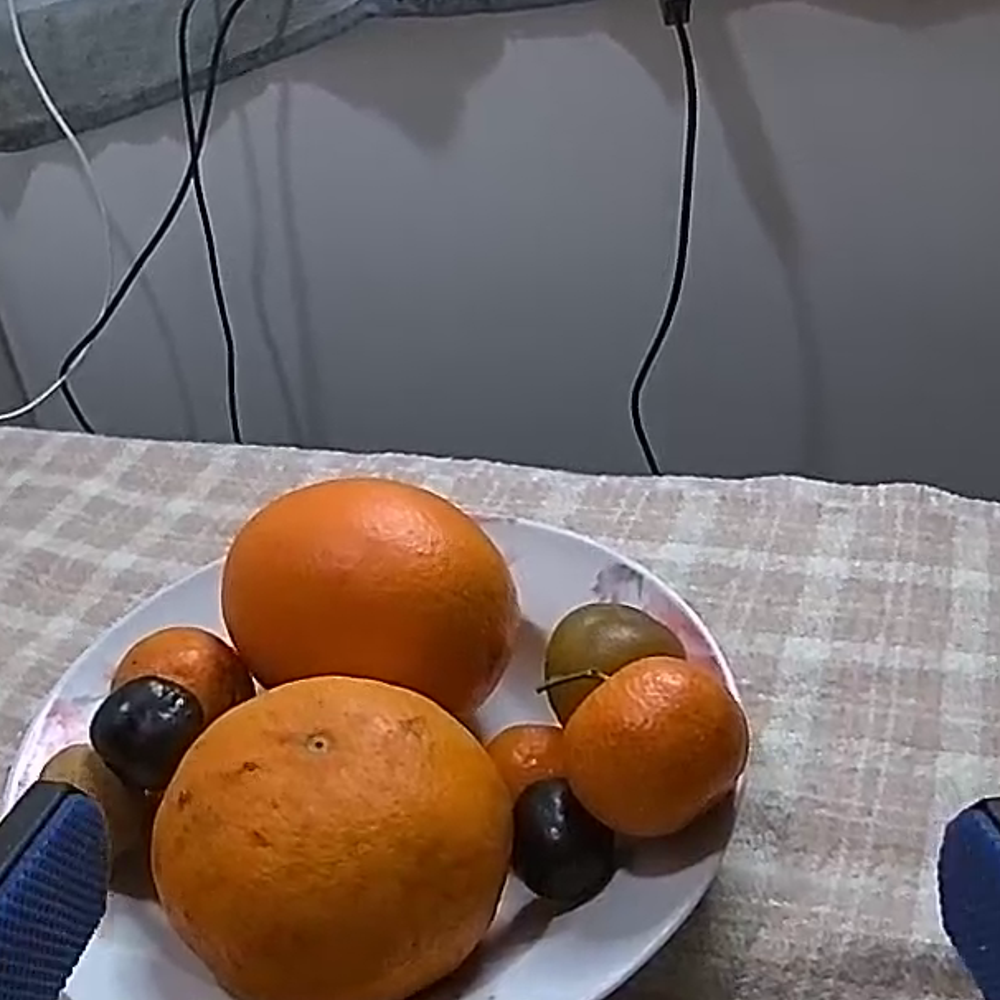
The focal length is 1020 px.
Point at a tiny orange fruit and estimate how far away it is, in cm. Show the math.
Position in the image: (660, 738)
Edge pixels: (582, 802), (728, 691)
Apparent size = sqrt((728 - 582)**2 + (802 - 691)**2) = 183 px
Actual size ~ 3.5 cm
Distance from the camera = focal length * actual size / apparent size = 1020 * 3.5 / 183 = 19.5 cm
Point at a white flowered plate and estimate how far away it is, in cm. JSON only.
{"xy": [542, 969], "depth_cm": 18.6}
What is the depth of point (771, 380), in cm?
49.5
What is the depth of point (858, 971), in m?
0.195
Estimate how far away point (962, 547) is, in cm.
31.2
